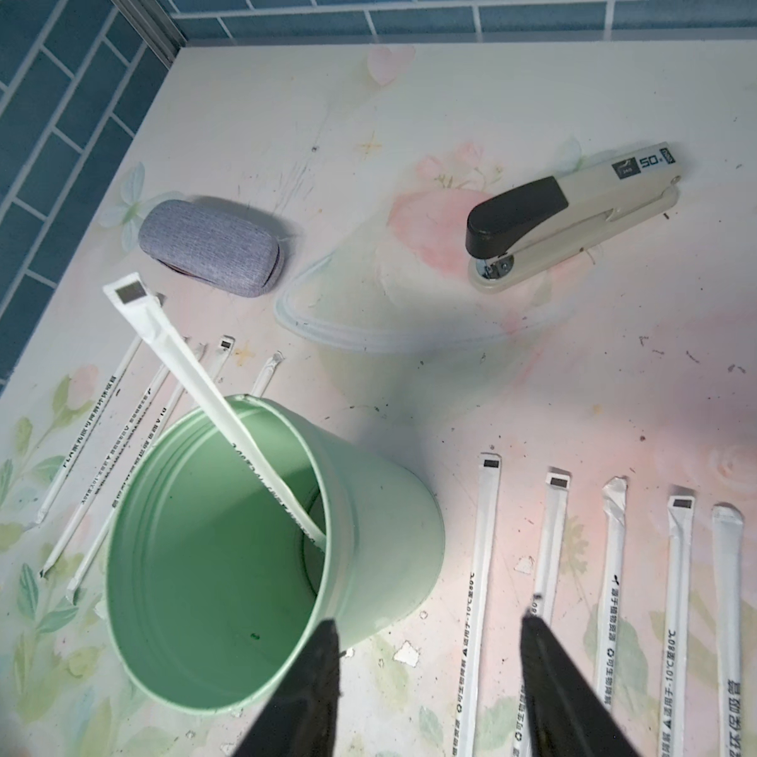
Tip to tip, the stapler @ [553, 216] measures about 6 inches.
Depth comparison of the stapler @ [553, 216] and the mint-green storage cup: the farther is the stapler.
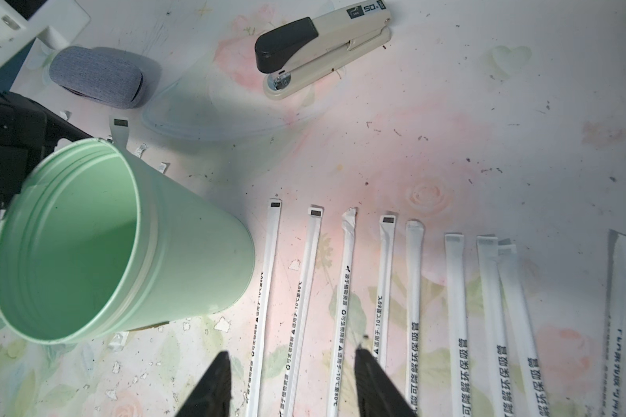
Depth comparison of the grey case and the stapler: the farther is the grey case.
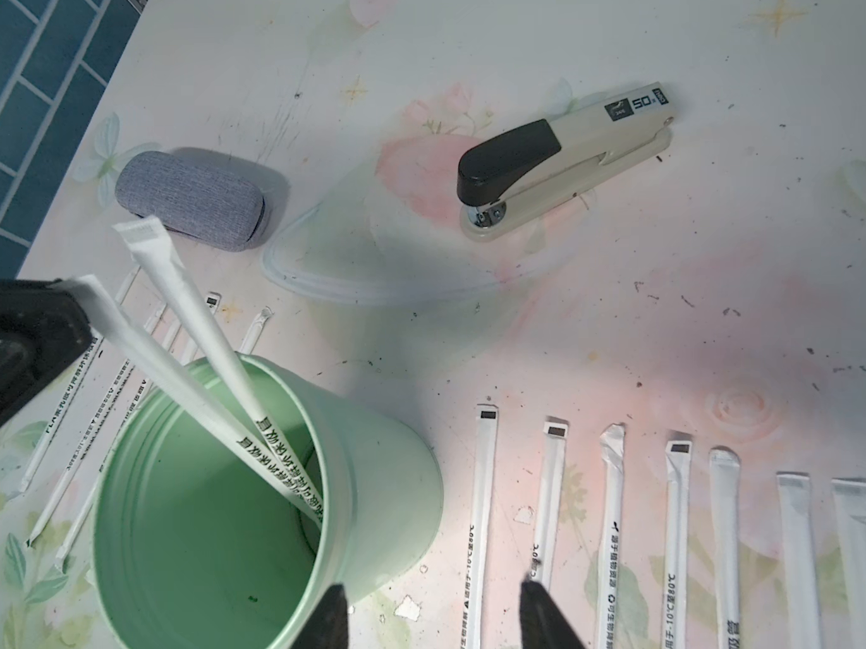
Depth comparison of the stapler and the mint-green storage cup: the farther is the stapler.
